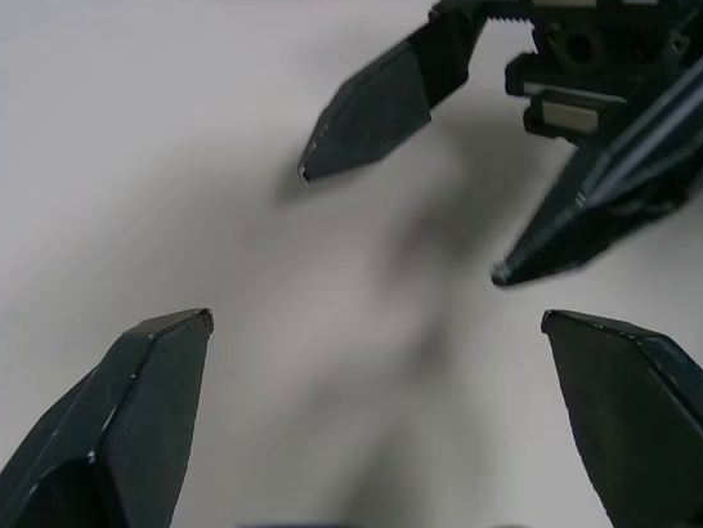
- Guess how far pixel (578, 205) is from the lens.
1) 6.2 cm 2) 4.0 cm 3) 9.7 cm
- 3
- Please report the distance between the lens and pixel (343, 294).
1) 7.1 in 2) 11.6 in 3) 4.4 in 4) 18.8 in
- 1
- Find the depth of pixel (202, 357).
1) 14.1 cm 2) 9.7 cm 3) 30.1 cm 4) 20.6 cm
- 2
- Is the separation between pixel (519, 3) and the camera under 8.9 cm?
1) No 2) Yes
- 1
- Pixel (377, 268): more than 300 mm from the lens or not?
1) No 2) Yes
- 1
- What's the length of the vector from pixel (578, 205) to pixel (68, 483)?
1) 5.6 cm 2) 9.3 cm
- 2
